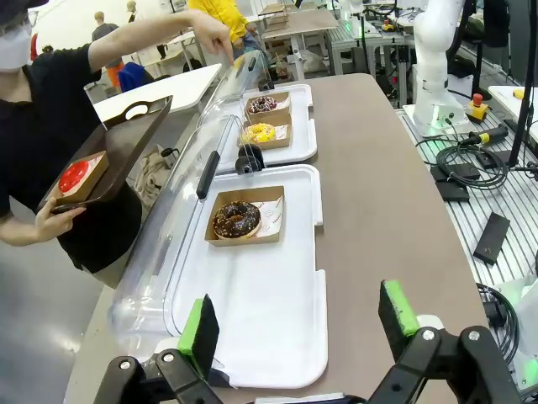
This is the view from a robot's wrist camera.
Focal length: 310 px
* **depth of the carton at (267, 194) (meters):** 0.621
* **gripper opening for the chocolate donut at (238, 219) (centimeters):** 9.1
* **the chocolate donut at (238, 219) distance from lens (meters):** 0.573
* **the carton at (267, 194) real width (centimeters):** 14.6
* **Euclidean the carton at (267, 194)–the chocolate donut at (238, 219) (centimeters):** 8.8
